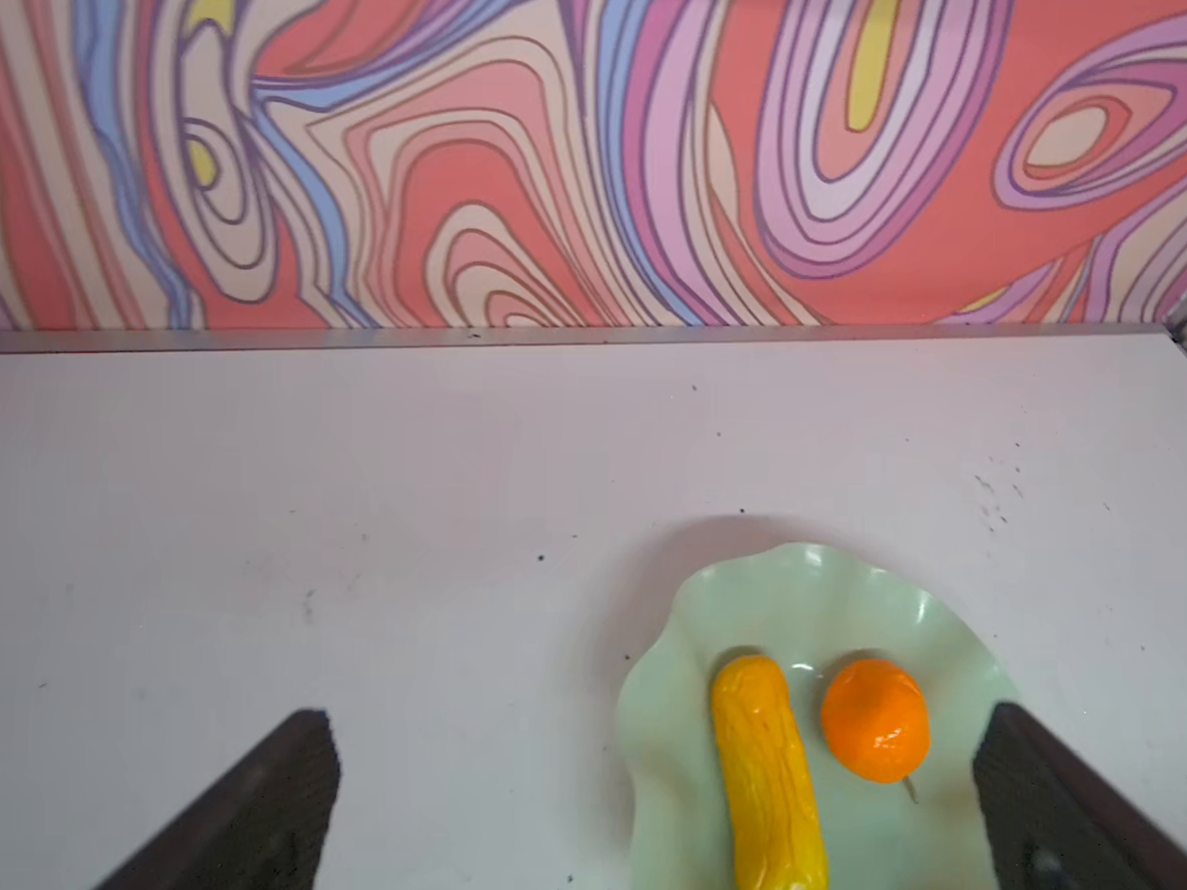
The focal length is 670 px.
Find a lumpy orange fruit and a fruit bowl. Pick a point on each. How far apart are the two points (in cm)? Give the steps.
Lumpy orange fruit: at (871, 707), depth ~ 37.1 cm
Fruit bowl: at (797, 602), depth ~ 41.6 cm
Gap in the image plane ~ 5.0 cm
Depth gap = 41.6 - 37.1 = 4.5 cm
Total distance = sqrt(gap in the image plane**2 + depth gap**2) = sqrt(5.0**2 + 4.5**2) = 6.7 cm
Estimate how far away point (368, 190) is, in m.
0.505
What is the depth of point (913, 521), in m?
0.510
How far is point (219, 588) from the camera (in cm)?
41.3
